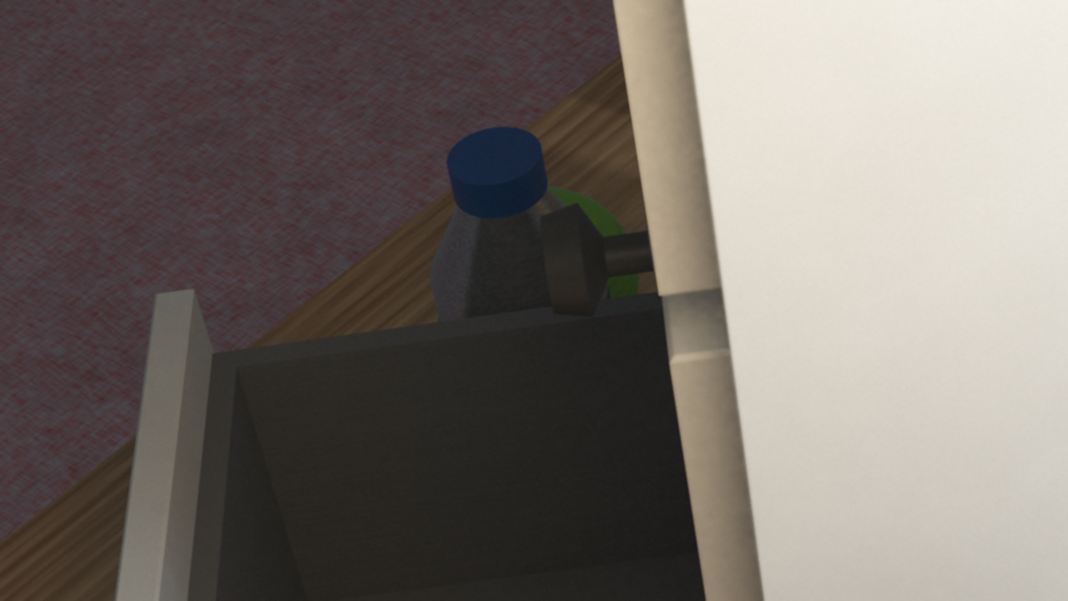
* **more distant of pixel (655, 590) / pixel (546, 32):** pixel (546, 32)
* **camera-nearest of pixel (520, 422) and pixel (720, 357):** pixel (720, 357)
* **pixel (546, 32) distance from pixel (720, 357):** 1806 mm
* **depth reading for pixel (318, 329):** 946 mm
